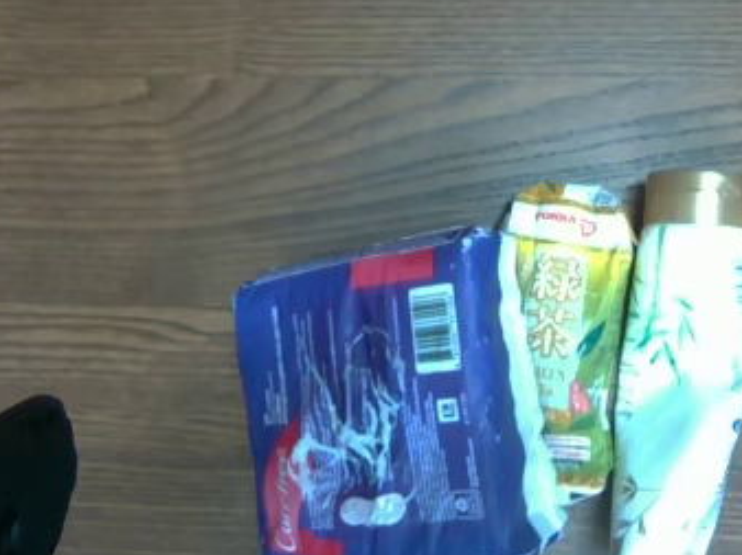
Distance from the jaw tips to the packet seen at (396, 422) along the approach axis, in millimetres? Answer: 135 mm
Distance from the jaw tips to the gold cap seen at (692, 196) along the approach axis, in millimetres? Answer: 215 mm
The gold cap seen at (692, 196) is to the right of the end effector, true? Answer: Yep
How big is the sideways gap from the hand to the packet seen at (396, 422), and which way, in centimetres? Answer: Left: 1.5 cm
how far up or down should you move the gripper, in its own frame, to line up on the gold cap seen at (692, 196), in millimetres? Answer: Down: 73 mm
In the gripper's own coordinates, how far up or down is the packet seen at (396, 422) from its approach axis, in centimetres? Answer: Down: 13.0 cm
